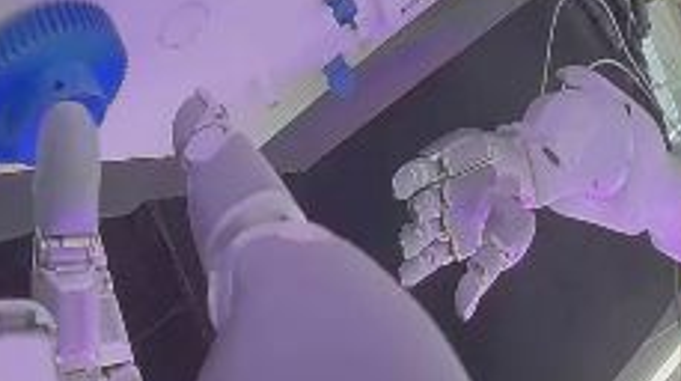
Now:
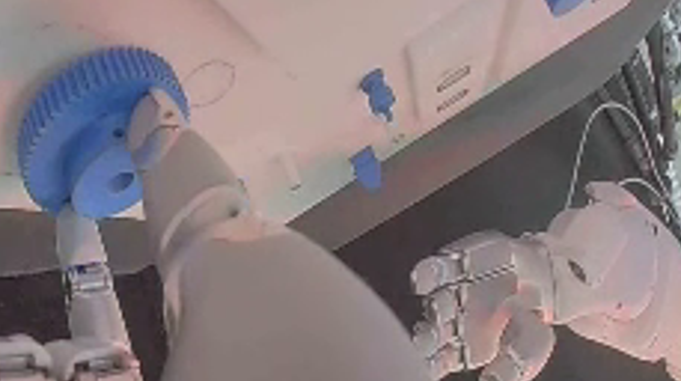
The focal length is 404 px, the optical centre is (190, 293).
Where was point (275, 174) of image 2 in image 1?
[253, 96]
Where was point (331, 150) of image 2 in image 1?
[303, 64]
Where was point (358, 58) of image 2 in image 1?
out of view
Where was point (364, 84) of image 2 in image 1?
out of view
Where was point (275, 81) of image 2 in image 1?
[244, 12]
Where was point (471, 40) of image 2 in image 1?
out of view
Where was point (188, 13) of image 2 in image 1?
out of view
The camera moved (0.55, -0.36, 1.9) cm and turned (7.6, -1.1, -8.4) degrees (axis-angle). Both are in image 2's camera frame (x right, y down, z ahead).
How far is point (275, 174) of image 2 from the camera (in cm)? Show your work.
Same point in image 1: (253, 96)
Lens distortion: too large to triangulate
Estimated depth ≈ 26.0 cm
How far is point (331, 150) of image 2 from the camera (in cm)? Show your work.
Same point in image 1: (303, 64)
Lens distortion: too large to triangulate
Estimated depth ≈ 26.3 cm
